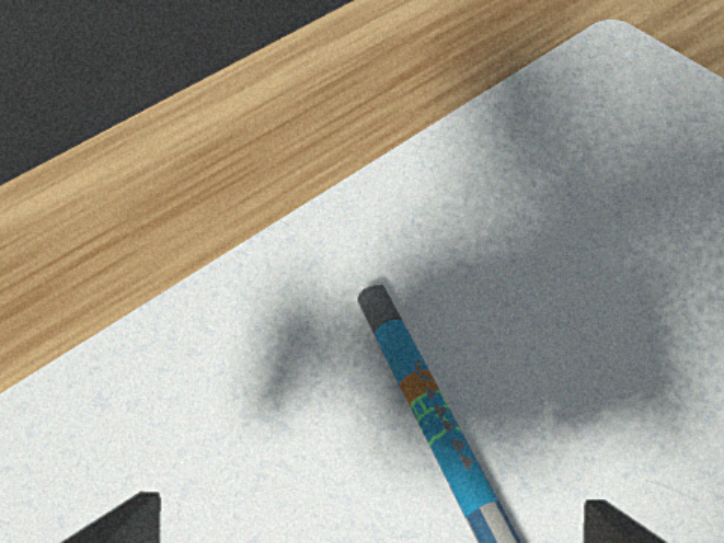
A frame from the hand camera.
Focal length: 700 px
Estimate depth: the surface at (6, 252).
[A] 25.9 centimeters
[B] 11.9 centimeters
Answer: A
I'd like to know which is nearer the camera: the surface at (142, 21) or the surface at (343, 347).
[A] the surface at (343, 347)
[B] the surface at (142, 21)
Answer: A
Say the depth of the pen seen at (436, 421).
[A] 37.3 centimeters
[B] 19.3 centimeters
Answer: B
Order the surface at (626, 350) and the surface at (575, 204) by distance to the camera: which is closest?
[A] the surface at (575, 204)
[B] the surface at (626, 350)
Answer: B
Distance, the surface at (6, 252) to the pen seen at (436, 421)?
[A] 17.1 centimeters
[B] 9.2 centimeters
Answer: A
